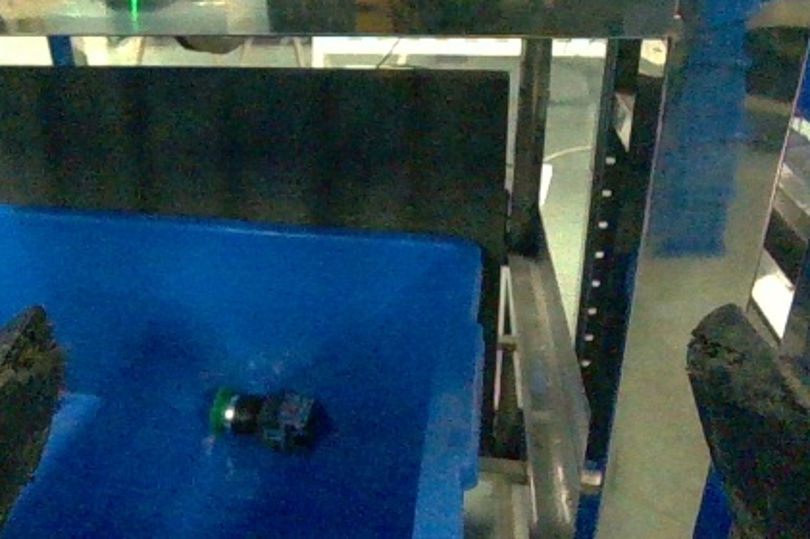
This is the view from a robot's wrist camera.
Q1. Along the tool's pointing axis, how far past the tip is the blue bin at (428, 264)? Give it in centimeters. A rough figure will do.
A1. ~36 centimeters.

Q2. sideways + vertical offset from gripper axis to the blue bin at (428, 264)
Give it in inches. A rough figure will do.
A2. Right: 3 inches / down: 10 inches.

